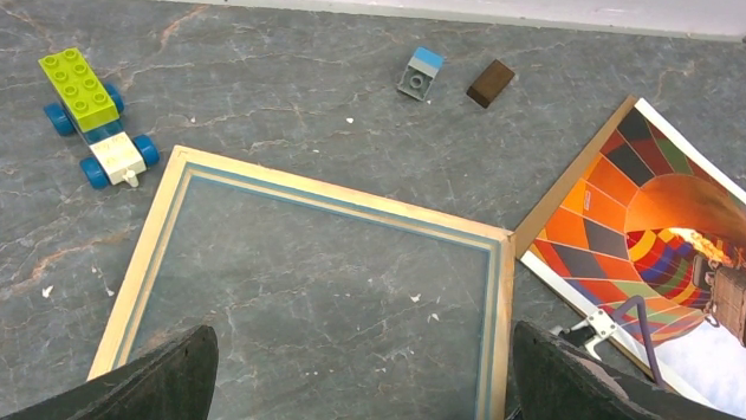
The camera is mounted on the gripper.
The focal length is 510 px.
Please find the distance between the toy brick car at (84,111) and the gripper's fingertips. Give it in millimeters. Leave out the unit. 372
